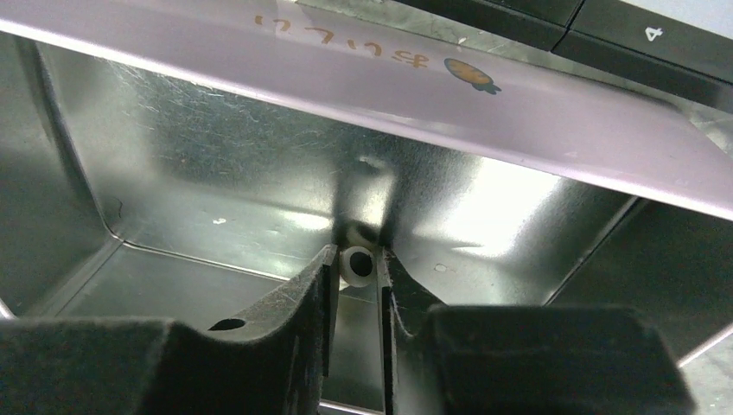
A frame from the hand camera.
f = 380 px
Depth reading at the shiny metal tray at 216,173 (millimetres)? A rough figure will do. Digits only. 134
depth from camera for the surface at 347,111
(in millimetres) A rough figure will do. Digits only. 60
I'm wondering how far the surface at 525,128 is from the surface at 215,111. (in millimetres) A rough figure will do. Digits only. 94
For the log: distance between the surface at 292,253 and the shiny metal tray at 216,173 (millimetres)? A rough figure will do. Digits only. 45
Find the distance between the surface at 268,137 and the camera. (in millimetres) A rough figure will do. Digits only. 122
